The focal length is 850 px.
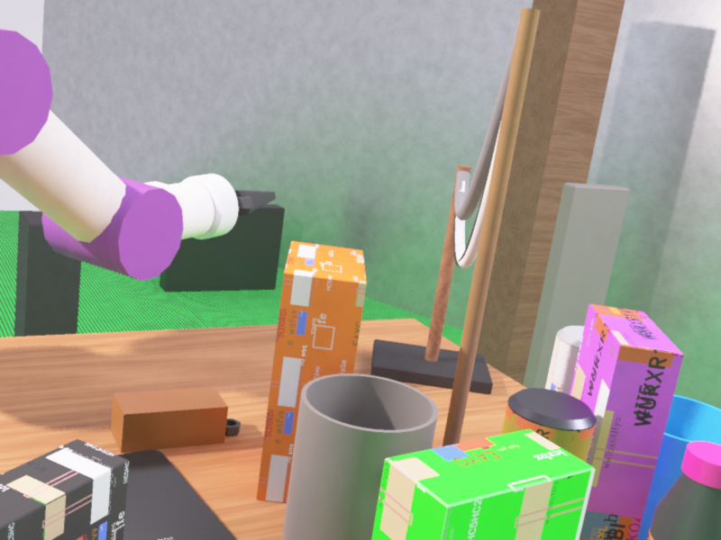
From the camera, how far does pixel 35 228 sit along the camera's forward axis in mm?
2066

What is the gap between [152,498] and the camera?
22.69 inches

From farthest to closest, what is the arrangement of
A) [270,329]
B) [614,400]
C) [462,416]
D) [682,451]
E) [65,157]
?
[270,329]
[65,157]
[462,416]
[682,451]
[614,400]

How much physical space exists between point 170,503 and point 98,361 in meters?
0.274

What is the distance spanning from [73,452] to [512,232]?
219.0 cm

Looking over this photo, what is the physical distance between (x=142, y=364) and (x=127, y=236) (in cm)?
14.8

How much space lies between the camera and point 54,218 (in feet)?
2.799

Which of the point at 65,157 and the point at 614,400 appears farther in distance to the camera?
the point at 65,157

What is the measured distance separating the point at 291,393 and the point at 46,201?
37.5 cm

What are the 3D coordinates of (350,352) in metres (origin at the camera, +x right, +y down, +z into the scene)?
(-0.007, 0.057, 0.580)

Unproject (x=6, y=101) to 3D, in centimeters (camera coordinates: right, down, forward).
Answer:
(-29.0, -13.8, 69.4)

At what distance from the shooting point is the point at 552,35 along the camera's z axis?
2405 millimetres

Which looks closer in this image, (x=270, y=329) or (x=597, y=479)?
(x=597, y=479)

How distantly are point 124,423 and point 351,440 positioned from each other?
0.229 metres

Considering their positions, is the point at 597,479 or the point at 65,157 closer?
the point at 597,479

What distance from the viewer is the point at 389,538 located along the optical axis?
35.0 cm

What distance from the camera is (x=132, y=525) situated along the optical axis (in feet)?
1.780

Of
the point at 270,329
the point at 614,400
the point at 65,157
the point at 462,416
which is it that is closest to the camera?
the point at 614,400

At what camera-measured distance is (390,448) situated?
492 mm

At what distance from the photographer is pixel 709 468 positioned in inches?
17.75

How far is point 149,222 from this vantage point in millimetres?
908

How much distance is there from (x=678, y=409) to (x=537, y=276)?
192.2 cm

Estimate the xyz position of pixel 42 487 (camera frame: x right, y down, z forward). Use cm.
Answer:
(-16.3, 11.1, 43.3)
